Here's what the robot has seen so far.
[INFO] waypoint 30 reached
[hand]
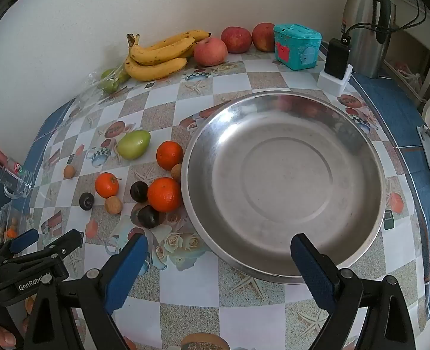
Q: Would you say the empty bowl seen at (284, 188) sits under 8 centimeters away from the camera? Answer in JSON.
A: {"estimate": false}
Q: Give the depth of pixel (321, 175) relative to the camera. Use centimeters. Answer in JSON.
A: {"estimate_cm": 19.5}
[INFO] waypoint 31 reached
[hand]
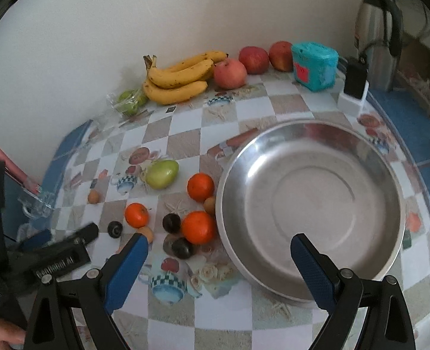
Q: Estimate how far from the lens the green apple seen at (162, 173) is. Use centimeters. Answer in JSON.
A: {"estimate_cm": 25.6}
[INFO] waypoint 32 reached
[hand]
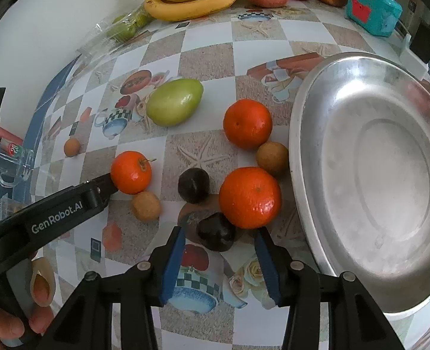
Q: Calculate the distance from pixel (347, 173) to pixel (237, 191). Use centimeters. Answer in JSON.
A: {"estimate_cm": 9.3}
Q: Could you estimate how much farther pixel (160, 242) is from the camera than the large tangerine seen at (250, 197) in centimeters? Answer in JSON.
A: {"estimate_cm": 3.9}
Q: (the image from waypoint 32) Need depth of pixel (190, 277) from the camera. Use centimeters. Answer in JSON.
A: {"estimate_cm": 12.7}
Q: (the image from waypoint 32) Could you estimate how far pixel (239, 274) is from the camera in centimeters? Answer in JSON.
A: {"estimate_cm": 11.9}
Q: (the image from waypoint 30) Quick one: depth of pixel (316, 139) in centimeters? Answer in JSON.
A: {"estimate_cm": 21.9}
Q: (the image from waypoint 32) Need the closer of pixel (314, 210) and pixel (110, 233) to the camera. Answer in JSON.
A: {"estimate": "pixel (314, 210)"}
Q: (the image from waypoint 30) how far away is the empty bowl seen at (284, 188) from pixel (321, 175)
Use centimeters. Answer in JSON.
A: {"estimate_cm": 5.2}
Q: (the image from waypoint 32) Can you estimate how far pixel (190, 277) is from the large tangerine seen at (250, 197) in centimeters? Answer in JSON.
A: {"estimate_cm": 8.1}
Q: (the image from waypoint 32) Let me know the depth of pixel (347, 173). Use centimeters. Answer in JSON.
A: {"estimate_cm": 11.7}
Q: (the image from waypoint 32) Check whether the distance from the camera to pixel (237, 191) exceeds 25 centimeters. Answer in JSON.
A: {"estimate": false}
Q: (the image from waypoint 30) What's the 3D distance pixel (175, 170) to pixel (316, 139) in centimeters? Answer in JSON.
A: {"estimate_cm": 18.9}
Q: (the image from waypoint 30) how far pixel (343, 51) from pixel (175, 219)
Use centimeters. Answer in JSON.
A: {"estimate_cm": 35.4}
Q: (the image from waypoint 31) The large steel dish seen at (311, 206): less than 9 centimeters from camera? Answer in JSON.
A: {"estimate": false}
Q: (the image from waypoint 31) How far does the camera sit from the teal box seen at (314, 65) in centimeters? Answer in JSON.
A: {"estimate_cm": 25.8}
